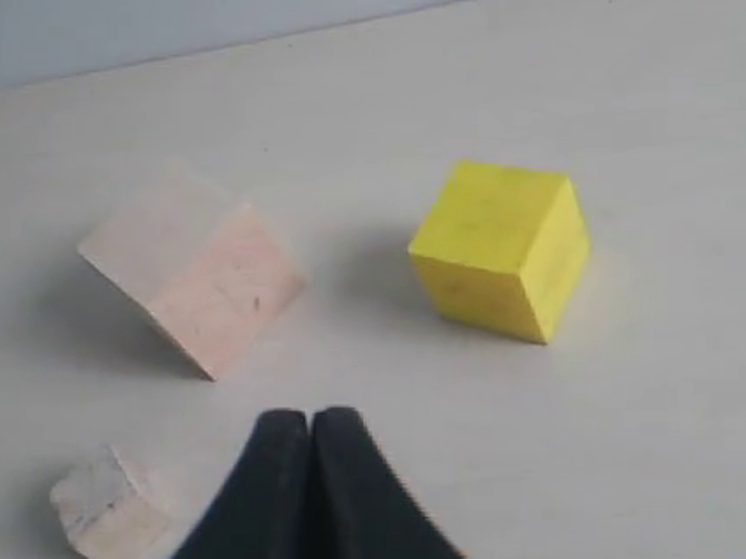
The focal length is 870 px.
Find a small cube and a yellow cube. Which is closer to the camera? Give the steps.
Small cube: pixel (189, 253), depth ≈ 46.1 cm
Yellow cube: pixel (499, 249), depth ≈ 40.5 cm
Compare the depths: 40.5 < 46.1
Closer: yellow cube
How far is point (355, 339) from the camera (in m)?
0.486
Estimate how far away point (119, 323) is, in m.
0.576
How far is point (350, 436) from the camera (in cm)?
10.6
